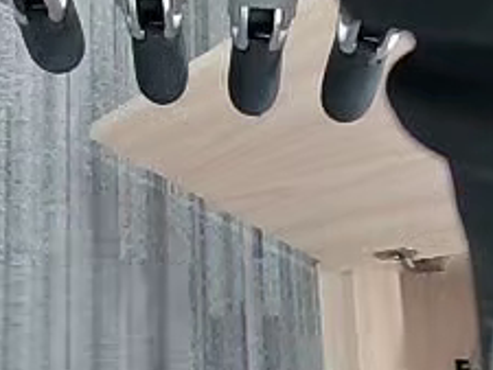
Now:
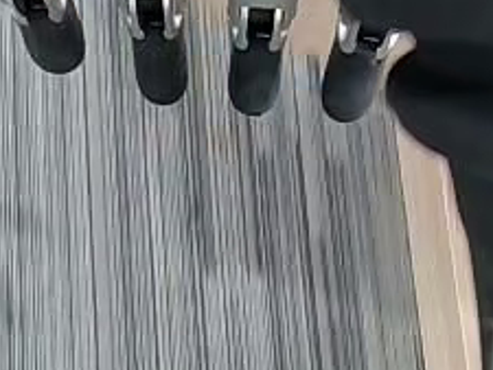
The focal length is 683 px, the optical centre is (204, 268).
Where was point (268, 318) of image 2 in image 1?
out of view
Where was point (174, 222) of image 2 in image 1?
out of view
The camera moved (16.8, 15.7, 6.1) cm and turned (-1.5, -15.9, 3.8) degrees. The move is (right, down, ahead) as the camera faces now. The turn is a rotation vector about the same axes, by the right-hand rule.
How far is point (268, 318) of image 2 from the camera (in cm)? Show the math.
In image 1: out of view, so can't triangulate
Estimated depth ~ 68.2 cm
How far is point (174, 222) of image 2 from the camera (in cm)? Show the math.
In image 1: out of view, so can't triangulate
Estimated depth ~ 65.8 cm
